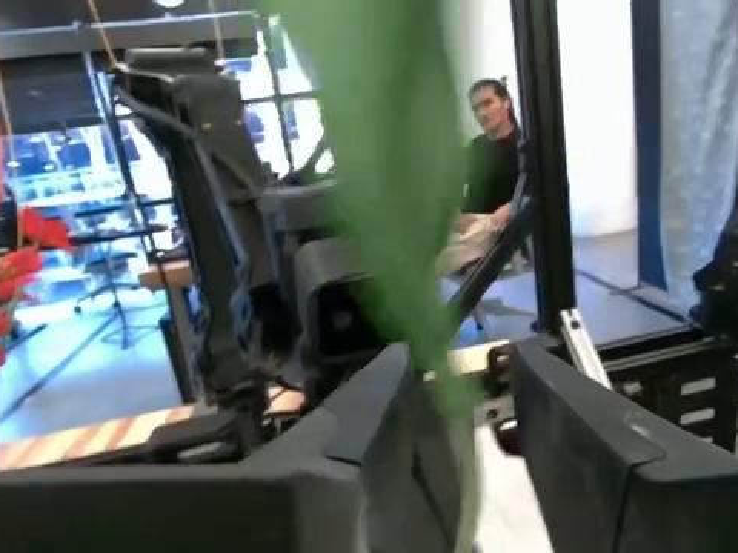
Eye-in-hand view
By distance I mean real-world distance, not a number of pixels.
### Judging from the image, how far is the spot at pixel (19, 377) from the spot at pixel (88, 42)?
7.3 feet

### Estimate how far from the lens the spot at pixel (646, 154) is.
9.4 feet

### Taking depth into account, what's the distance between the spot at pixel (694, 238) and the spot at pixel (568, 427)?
10.1 feet

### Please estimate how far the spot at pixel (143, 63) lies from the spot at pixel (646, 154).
10.3 feet

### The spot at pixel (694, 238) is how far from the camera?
8.4 feet

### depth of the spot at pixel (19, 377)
10.7 feet

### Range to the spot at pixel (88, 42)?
11.4 feet

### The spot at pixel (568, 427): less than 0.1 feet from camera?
no

